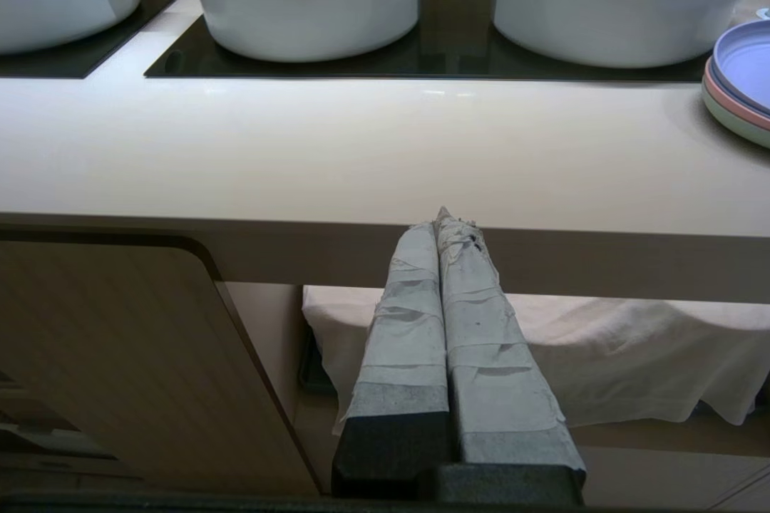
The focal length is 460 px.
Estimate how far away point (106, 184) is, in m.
0.437
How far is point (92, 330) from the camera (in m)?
0.558
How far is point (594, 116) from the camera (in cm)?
50.4
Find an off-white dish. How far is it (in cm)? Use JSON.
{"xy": [284, 30], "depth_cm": 56.7}
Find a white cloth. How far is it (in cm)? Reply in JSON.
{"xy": [639, 357], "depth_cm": 67.4}
